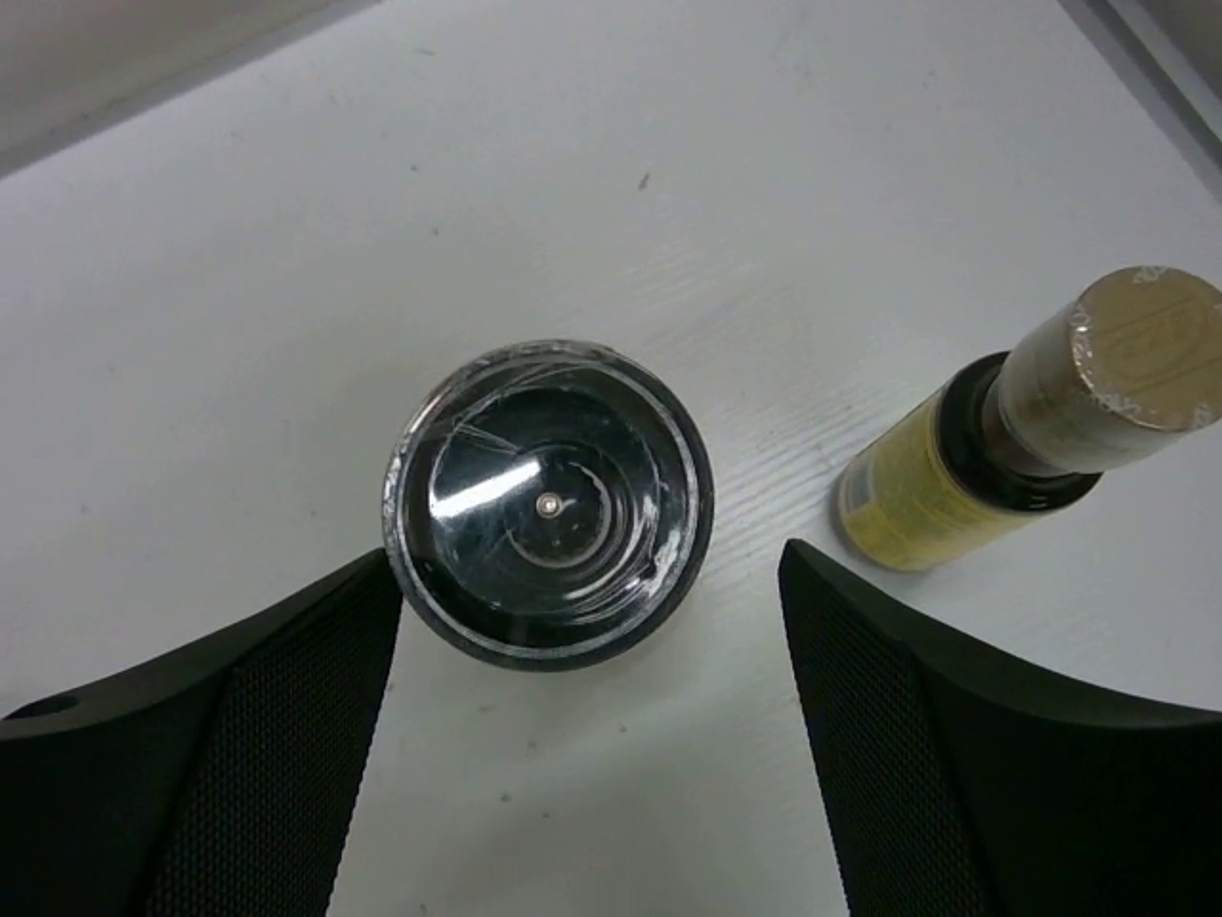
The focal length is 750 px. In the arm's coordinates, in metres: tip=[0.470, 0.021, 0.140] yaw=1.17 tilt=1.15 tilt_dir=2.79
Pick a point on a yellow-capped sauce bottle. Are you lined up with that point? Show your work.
Yellow-capped sauce bottle: pixel (1117, 377)
Spot straight below the gripper: (589, 562)
Gap right in the picture ≈ 0.087 m
Gap up in the picture ≈ 0.022 m
Picture right, in the arm's axes = (cos(yaw), sin(yaw)) = (cos(1.17), sin(1.17)) = (0.390, 0.921)
Picture up, in the arm's axes = (-sin(yaw), cos(yaw)) = (-0.921, 0.390)
Move = gap right × picture right + gap up × picture up = 0.087 × (0.390, 0.921) + 0.022 × (-0.921, 0.390) = (0.014, 0.089) m
Target = tip + move = (0.470, 0.021) + (0.014, 0.089) = (0.484, 0.110) m
Distance to move = √(0.014² + 0.089²) = 0.090 m
Lined up (within 0.02 m)? 0.090 ≥ 0.02, so no
